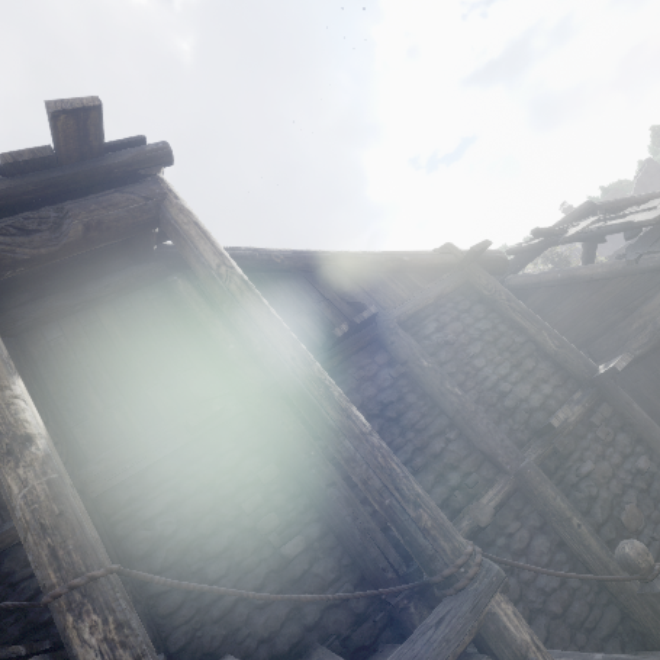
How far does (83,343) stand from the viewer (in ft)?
20.7

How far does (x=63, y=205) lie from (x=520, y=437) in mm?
6807

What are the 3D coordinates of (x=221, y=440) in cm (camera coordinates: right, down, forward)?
(-143, 141, 617)

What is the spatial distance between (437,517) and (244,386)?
3342mm

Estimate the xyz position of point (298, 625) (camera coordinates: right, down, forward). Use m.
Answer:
(-0.36, 3.20, 5.38)

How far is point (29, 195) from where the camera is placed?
181 inches

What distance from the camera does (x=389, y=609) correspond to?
222 inches

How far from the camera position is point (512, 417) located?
290 inches

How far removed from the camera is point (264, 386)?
21.3 ft

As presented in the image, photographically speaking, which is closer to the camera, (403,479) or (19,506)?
(19,506)

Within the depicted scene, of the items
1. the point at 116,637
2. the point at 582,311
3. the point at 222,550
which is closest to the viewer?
the point at 116,637

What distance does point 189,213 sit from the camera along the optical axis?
5.10 meters

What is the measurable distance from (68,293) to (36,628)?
395 centimetres

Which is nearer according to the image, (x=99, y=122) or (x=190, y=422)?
(x=99, y=122)

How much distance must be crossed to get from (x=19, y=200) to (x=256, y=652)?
528 cm

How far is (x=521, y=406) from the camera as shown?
7.50 meters

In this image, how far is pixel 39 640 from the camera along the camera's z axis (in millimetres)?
4793

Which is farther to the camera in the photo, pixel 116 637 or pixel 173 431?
pixel 173 431

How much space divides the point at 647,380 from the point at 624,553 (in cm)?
764

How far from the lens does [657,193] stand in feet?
42.1

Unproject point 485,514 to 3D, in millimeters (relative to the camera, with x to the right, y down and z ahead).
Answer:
(2016, 2373, 6365)

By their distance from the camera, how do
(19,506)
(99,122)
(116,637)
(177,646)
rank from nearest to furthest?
(116,637)
(19,506)
(99,122)
(177,646)

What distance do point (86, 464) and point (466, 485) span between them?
4888 mm
